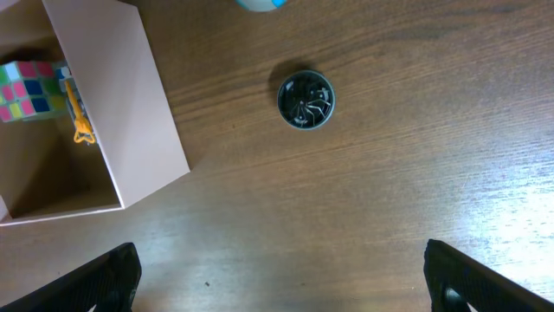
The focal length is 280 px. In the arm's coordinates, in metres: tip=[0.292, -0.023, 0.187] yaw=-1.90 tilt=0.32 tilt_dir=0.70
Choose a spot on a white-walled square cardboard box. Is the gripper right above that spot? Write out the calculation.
White-walled square cardboard box: at (125, 109)
Going straight down, the gripper lands at: (330, 139)
Gap right in the picture ≈ -0.192 m
Gap up in the picture ≈ 0.028 m
Picture right, in the arm's axes = (cos(yaw), sin(yaw)) = (cos(-1.90), sin(-1.90)) = (-0.323, -0.946)
Picture up, in the arm's axes = (-sin(yaw), cos(yaw)) = (0.946, -0.323)
Move = gap right * picture right + gap up * picture up = -0.192 * (-0.323, -0.946) + 0.028 * (0.946, -0.323) = (0.089, 0.173) m
Target = tip + move = (0.292, -0.023) + (0.089, 0.173) = (0.381, 0.150) m
Distance to move = sqrt(0.089^2 + 0.173^2) = 0.195 m
Lined up (within 0.02 m)? 0.195 >= 0.02, so no
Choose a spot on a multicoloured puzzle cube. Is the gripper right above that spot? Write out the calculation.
Multicoloured puzzle cube: at (31, 91)
Going straight down, the gripper lands at: (330, 139)
Gap right in the picture ≈ -0.323 m
Gap up in the picture ≈ 0.043 m
Picture right, in the arm's axes = (cos(yaw), sin(yaw)) = (cos(-1.90), sin(-1.90)) = (-0.323, -0.946)
Picture up, in the arm's axes = (-sin(yaw), cos(yaw)) = (0.946, -0.323)
Move = gap right * picture right + gap up * picture up = -0.323 * (-0.323, -0.946) + 0.043 * (0.946, -0.323) = (0.145, 0.292) m
Target = tip + move = (0.292, -0.023) + (0.145, 0.292) = (0.437, 0.269) m
Distance to move = sqrt(0.145^2 + 0.292^2) = 0.326 m
Lined up (within 0.02 m)? 0.326 >= 0.02, so no
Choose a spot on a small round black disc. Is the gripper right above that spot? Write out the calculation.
Small round black disc: at (305, 102)
Going straight down, the gripper lands at: (330, 139)
Gap right in the picture ≈ -0.022 m
Gap up in the picture ≈ 0.038 m
Picture right, in the arm's axes = (cos(yaw), sin(yaw)) = (cos(-1.90), sin(-1.90)) = (-0.323, -0.946)
Picture up, in the arm's axes = (-sin(yaw), cos(yaw)) = (0.946, -0.323)
Move = gap right * picture right + gap up * picture up = -0.022 * (-0.323, -0.946) + 0.038 * (0.946, -0.323) = (0.043, 0.009) m
Target = tip + move = (0.292, -0.023) + (0.043, 0.009) = (0.335, -0.014) m
Distance to move = sqrt(0.043^2 + 0.009^2) = 0.044 m
Lined up (within 0.02 m)? 0.044 >= 0.02, so no
